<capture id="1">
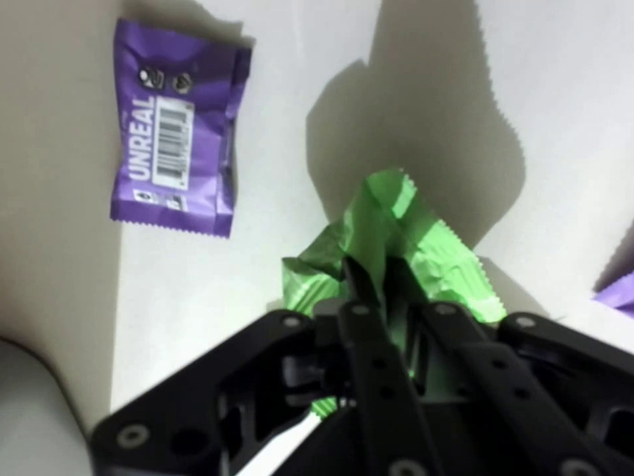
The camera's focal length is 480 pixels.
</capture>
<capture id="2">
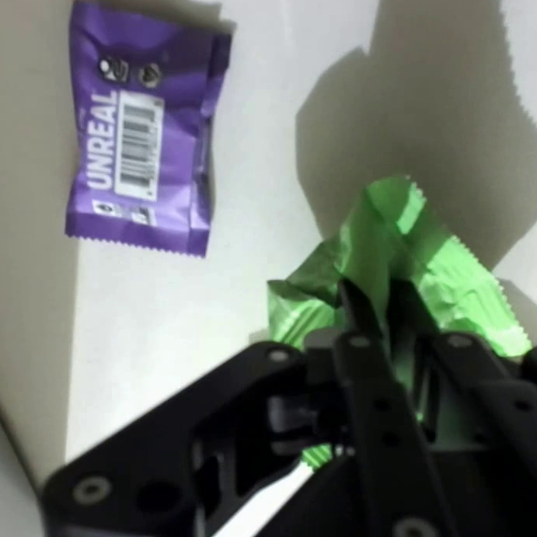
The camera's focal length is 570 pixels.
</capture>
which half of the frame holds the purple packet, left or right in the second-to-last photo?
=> left
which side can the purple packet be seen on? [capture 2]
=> left
